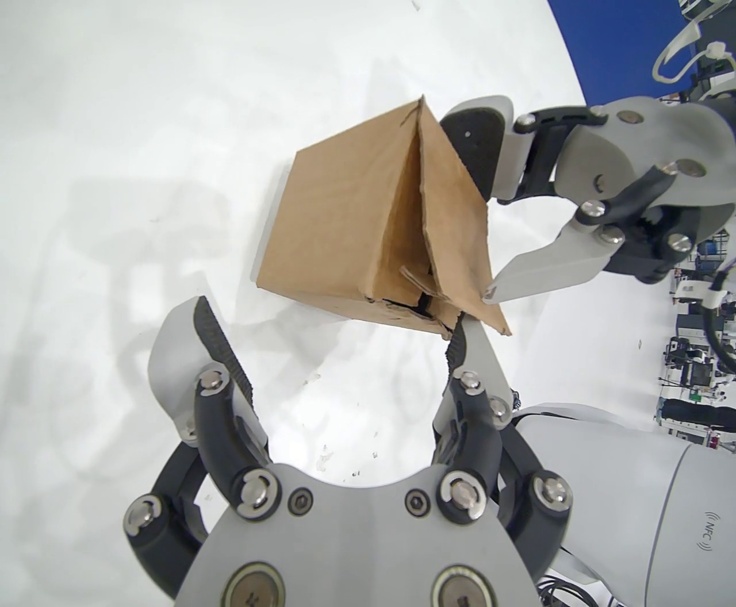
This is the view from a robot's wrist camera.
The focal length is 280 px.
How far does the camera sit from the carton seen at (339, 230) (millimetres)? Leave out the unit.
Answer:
116
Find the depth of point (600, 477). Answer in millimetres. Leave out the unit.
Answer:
312
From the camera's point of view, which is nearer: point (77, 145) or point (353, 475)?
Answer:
point (77, 145)
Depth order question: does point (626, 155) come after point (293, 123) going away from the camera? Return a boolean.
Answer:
false
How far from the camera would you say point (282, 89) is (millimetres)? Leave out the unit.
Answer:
165
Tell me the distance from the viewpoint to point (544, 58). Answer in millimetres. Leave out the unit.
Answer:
341
